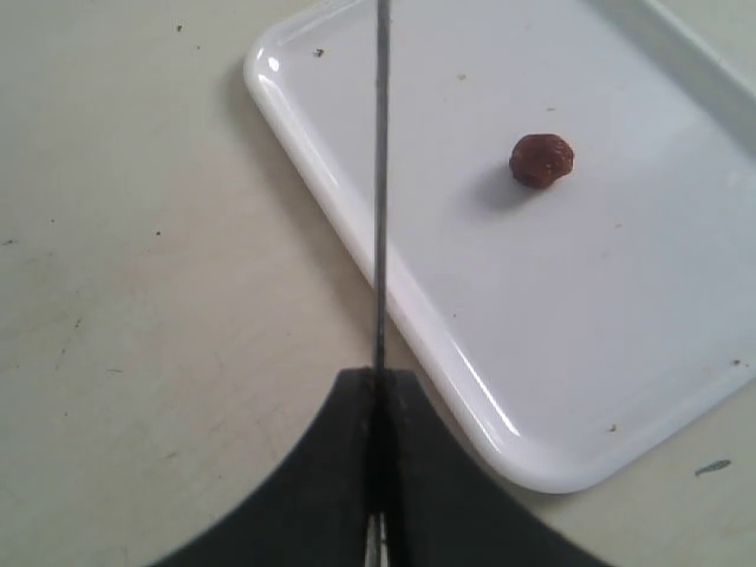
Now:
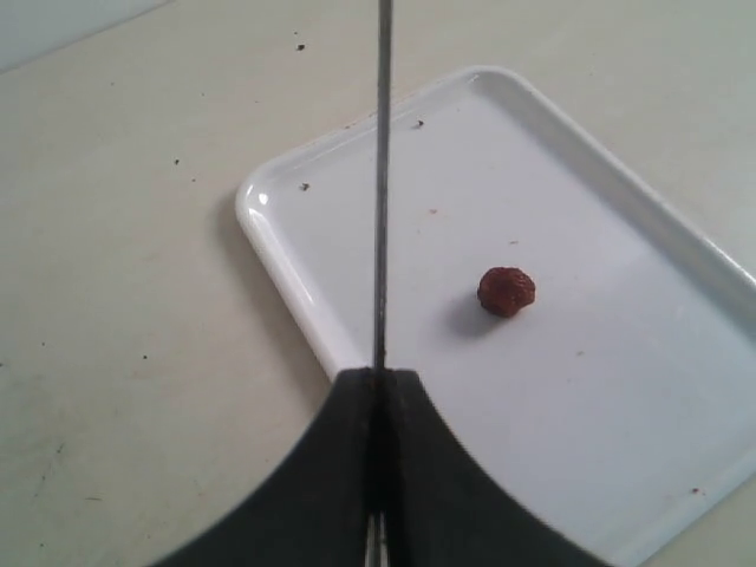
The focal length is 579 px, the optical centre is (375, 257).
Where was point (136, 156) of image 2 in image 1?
[135, 22]
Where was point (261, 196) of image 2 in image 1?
[272, 63]
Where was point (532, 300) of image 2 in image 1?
[569, 169]
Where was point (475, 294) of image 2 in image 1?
[507, 164]
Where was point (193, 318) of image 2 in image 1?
[205, 194]
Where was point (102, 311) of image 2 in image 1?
[110, 187]
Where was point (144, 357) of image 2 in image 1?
[157, 233]
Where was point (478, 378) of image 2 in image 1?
[508, 253]
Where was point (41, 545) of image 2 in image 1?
[65, 415]
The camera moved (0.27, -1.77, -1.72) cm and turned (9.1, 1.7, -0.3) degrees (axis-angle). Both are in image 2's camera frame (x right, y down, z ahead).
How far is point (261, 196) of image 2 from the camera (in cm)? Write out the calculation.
Match in image 1: (272, 63)
Lens distortion: small
With the camera's turn undone = (272, 63) rotated by (-9.1, -1.7, 0.3) degrees = (259, 160)
Disparity in y = 160 - 196 = -36 px
Pixels from centre = 160 - 257 = -97 px
Depth = (focal length * move down - pixels from centre * move ahead) / disparity = (579 * (-1.77) - (-97) * (-1.72)) / (-36) = (-1024.83 - 166.84) / (-36) = -1191.67 / (-36) = 33.1 cm
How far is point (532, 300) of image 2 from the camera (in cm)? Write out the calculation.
Match in image 1: (569, 169)
Lens distortion: small
With the camera's turn undone = (569, 169) rotated by (-9.1, -1.7, 0.3) degrees = (548, 263)
Disparity in y = 263 - 300 = -37 px
Pixels from centre = 263 - 257 = 6 px
Depth = (focal length * move down - pixels from centre * move ahead) / disparity = (579 * (-1.77) - 6 * (-1.72)) / (-37) = (-1024.83 - (-10.32)) / (-37) = -1014.51 / (-37) = 27.4 cm
